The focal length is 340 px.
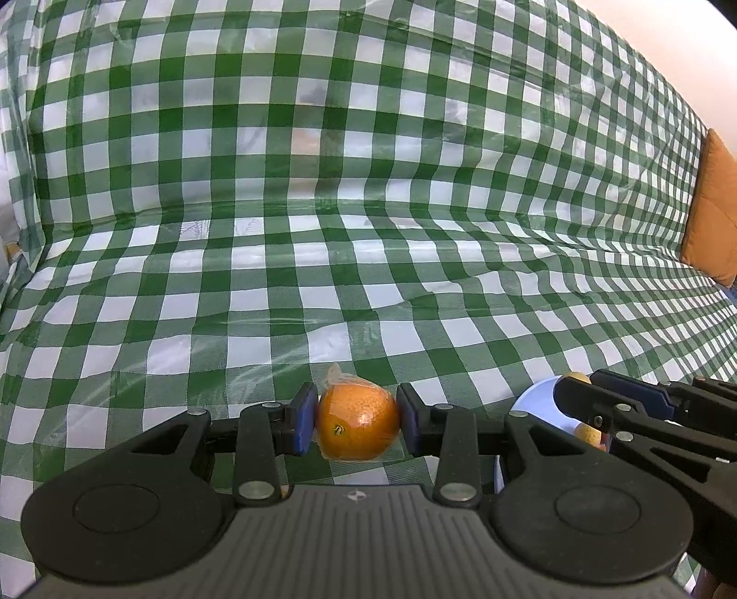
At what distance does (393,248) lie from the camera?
1.166 ft

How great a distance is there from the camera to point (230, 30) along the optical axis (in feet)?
0.802

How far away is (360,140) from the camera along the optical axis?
0.361m

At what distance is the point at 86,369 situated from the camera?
192 mm

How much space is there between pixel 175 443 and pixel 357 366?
0.181 meters

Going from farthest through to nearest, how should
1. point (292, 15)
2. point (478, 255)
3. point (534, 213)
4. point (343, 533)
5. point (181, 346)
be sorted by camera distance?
point (534, 213) > point (478, 255) > point (292, 15) > point (181, 346) > point (343, 533)

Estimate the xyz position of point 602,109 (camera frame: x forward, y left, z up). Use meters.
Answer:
(0.396, -0.412, 0.334)

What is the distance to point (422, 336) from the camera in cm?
28.3

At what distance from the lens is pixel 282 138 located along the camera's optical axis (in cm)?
33.6

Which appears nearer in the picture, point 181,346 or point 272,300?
point 181,346

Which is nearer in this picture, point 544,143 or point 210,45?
point 210,45

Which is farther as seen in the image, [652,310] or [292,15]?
[652,310]

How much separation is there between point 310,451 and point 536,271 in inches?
13.14

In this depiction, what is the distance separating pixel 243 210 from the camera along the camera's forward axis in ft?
1.194

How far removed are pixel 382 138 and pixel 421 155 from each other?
0.179 ft

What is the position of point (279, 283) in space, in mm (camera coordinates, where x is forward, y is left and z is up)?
(300, 71, 21)

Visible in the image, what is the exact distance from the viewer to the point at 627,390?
138mm

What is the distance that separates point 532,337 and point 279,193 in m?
0.312

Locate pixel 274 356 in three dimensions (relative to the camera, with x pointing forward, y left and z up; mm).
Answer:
(241, 62, -36)

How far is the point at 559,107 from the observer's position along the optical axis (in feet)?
1.251

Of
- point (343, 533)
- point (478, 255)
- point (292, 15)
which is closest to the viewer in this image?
point (343, 533)

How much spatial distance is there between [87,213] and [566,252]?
620 millimetres
